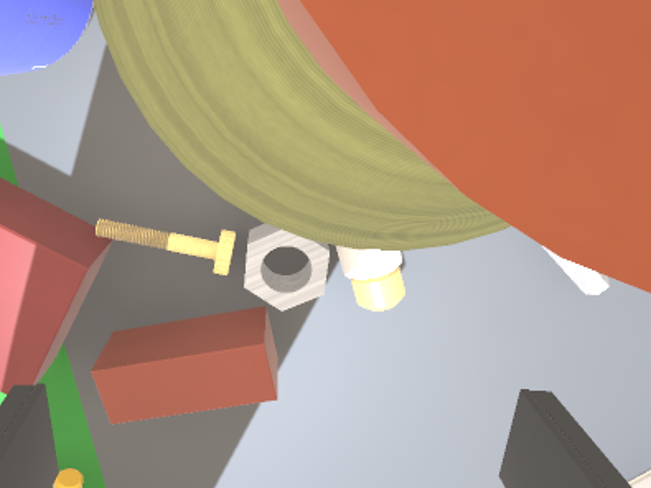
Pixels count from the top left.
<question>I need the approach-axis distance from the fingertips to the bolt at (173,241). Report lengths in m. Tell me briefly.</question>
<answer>That'd be 0.072 m.</answer>
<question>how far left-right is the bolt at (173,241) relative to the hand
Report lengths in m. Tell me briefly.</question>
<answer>0.031 m to the left, approximately.</answer>
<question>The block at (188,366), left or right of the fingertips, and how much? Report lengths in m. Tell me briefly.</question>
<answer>I'd say 0.026 m to the left.</answer>
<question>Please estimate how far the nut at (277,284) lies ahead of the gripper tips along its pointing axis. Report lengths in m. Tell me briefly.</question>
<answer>Looks like 0.072 m.</answer>
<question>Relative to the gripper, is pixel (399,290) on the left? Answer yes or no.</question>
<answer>no</answer>
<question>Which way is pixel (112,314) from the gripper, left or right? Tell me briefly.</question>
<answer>My answer: left.</answer>
